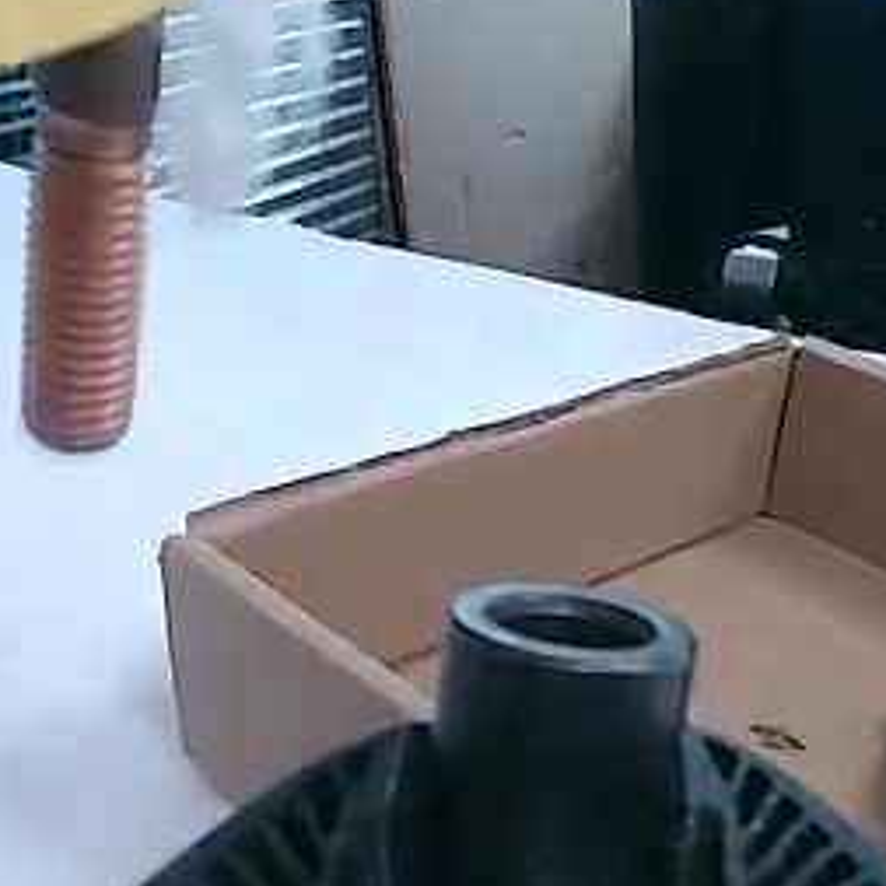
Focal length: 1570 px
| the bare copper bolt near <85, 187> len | 0.03 m |
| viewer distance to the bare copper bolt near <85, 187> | 0.12 m |
